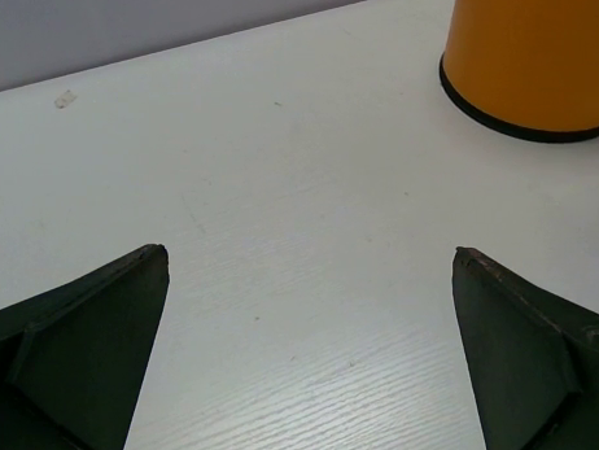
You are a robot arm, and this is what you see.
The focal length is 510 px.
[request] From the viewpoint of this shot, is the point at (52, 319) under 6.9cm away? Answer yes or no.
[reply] no
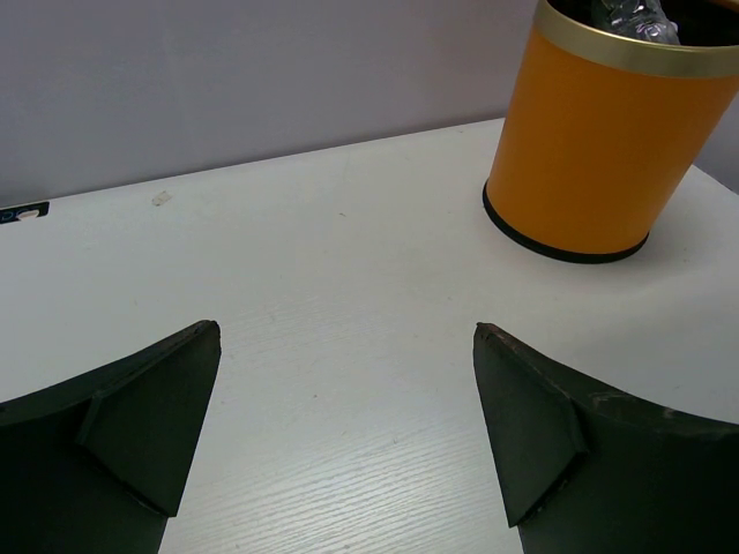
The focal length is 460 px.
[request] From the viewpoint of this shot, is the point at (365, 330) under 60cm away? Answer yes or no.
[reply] yes
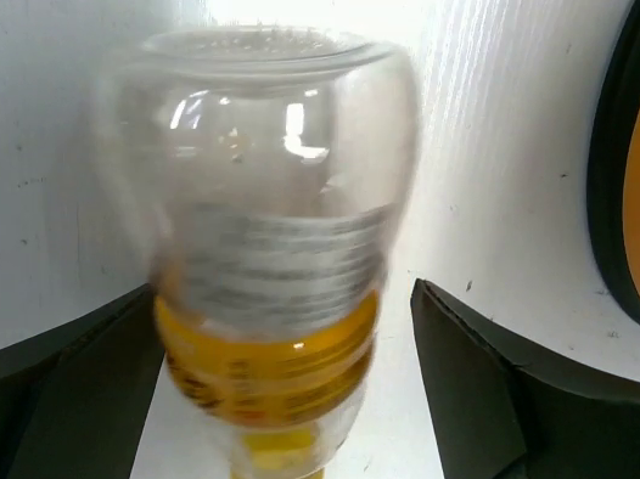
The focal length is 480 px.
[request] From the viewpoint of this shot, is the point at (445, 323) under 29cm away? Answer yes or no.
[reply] yes
